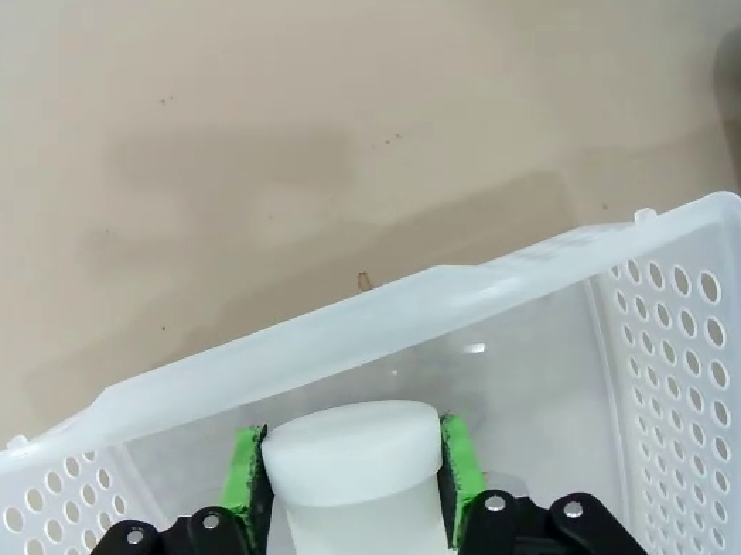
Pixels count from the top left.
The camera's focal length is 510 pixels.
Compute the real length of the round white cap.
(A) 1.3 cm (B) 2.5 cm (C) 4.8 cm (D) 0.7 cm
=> (C)
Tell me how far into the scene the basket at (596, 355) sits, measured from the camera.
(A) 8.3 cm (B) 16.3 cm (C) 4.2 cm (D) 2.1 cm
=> (B)
